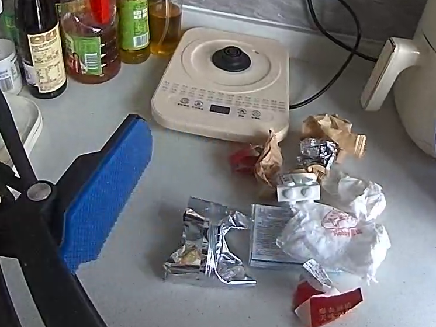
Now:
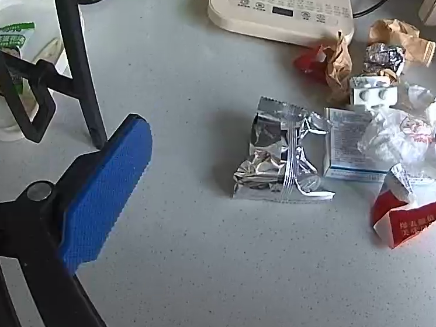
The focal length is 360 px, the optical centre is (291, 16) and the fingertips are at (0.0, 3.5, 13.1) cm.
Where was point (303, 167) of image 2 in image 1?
[228, 258]
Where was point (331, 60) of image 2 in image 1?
[259, 159]
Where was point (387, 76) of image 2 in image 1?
[314, 172]
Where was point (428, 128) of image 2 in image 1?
[352, 221]
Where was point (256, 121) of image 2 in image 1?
[185, 217]
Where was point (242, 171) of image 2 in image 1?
[171, 261]
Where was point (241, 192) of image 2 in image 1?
[172, 278]
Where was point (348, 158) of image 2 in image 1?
[267, 252]
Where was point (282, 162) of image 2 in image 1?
[203, 256]
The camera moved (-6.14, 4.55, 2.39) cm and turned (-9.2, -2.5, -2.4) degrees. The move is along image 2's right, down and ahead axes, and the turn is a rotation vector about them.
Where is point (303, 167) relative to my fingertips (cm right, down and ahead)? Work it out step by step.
Match in image 1: (228, 258)
Lens distortion: too large to triangulate
Estimated depth: about 25.6 cm
Right of the camera: about 0.9 cm
Down from the camera: about 11.4 cm
From the fingertips = (right, down, depth) - fingertips = (0.9, 11.4, 25.6) - (0.0, 3.5, 13.1) = (0.9, 7.9, 12.5) cm
Would the fingertips close on that exact spot? no
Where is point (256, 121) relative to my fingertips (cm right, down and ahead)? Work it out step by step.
Match in image 1: (185, 217)
Lens distortion: too large to triangulate
Estimated depth: about 27.9 cm
Right of the camera: about -2.7 cm
Down from the camera: about 8.4 cm
From the fingertips = (right, down, depth) - fingertips = (-2.7, 8.4, 27.9) - (0.0, 3.5, 13.1) = (-2.7, 4.9, 14.8) cm
Would the fingertips close on that exact spot? no
